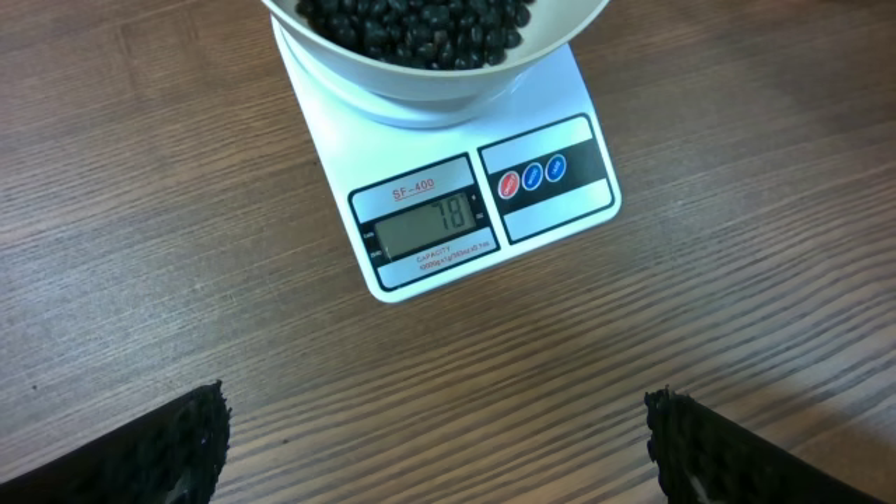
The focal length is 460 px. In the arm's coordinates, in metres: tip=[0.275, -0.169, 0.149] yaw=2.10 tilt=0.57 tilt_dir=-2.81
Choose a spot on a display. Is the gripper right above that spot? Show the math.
Display: at (440, 219)
Where the gripper would land: (412, 341)
Gap right in the image ≈ 0.013 m
Gap up in the image ≈ 0.065 m
Image right, in the arm's axes = (cos(yaw), sin(yaw)) = (cos(2.10), sin(2.10)) = (-0.505, 0.863)
Image up, in the arm's axes = (-sin(yaw), cos(yaw)) = (-0.863, -0.505)
Move = gap right × image right + gap up × image up = 0.013 × (-0.505, 0.863) + 0.065 × (-0.863, -0.505) = (-0.063, -0.022) m
Goal = tip + move = (0.275, -0.169) + (-0.063, -0.022) = (0.212, -0.191) m
Length of the move = √((-0.063)² + (-0.022)²) = 0.067 m
Lined up (within 0.02 m)? 0.067 ≥ 0.02, so no
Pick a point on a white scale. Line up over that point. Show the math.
White scale: at (458, 195)
Where the gripper would land: (412, 341)
Gap right in the image ≈ 0.023 m
Gap up in the image ≈ 0.078 m
Image right, in the arm's axes = (cos(yaw), sin(yaw)) = (cos(2.10), sin(2.10)) = (-0.505, 0.863)
Image up, in the arm's axes = (-sin(yaw), cos(yaw)) = (-0.863, -0.505)
Move = gap right × image right + gap up × image up = 0.023 × (-0.505, 0.863) + 0.078 × (-0.863, -0.505) = (-0.079, -0.020) m
Goal = tip + move = (0.275, -0.169) + (-0.079, -0.020) = (0.196, -0.189) m
Length of the move = √((-0.079)² + (-0.020)²) = 0.081 m
Lined up to begin with (within 0.02 m)? 0.081 ≥ 0.02, so no
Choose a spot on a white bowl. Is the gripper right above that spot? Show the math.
White bowl: at (455, 83)
Where the gripper would land: (412, 341)
Gap right in the image ≈ 0.010 m
Gap up in the image ≈ 0.104 m
Image right, in the arm's axes = (cos(yaw), sin(yaw)) = (cos(2.10), sin(2.10)) = (-0.505, 0.863)
Image up, in the arm's axes = (-sin(yaw), cos(yaw)) = (-0.863, -0.505)
Move = gap right × image right + gap up × image up = 0.010 × (-0.505, 0.863) + 0.104 × (-0.863, -0.505) = (-0.095, -0.044) m
Goal = tip + move = (0.275, -0.169) + (-0.095, -0.044) = (0.180, -0.213) m
Length of the move = √((-0.095)² + (-0.044)²) = 0.105 m
Lined up (within 0.02 m)? 0.105 ≥ 0.02, so no
